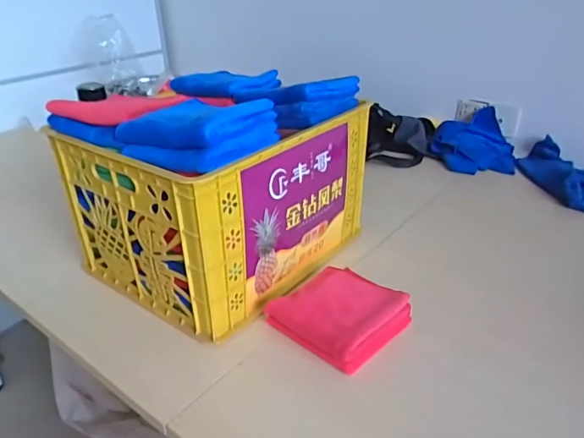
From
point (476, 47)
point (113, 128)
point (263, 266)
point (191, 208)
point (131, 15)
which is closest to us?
point (191, 208)

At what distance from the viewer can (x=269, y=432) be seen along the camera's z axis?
63.2 centimetres

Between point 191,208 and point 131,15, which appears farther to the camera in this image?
point 131,15

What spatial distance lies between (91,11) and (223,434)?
237.2 cm

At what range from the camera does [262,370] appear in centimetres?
72.2

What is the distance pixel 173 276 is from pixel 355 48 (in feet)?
6.468

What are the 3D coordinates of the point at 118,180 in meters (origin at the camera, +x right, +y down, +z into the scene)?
(-0.270, -0.060, 0.748)

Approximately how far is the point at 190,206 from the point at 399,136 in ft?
3.846

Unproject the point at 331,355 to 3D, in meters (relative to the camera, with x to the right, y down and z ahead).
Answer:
(0.058, 0.201, 0.703)

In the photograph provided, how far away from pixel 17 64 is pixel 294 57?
1.427 m

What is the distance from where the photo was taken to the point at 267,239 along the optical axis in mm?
791

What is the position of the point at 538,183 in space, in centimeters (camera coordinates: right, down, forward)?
(74.0, -10.5, 143.7)

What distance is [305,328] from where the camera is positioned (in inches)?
29.54

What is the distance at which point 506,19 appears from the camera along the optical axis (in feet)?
6.084

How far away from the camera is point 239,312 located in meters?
0.804

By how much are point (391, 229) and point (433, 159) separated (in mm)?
483

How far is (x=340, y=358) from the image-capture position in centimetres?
69.8

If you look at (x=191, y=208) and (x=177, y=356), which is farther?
(x=177, y=356)

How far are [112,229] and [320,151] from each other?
0.388 m

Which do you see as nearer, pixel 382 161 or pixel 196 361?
pixel 196 361

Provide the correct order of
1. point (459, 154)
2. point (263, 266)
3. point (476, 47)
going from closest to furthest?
point (263, 266) < point (459, 154) < point (476, 47)

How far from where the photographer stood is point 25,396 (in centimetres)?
193.5

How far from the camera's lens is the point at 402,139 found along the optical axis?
165.3cm
